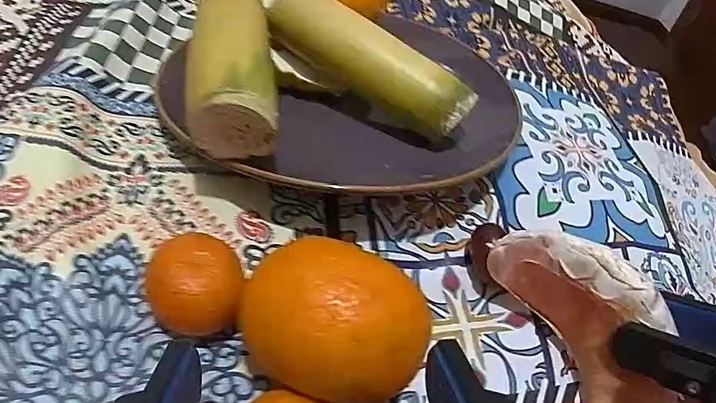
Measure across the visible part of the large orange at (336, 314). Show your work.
True size ~ 4.7 cm
Edge pixels: (310, 395), (359, 248)
Size in pixels = sqrt((359 - 310)**2 + (395 - 248)**2) = 155 px
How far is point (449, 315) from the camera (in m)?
0.186
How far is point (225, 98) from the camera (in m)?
0.161
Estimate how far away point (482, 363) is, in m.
0.173
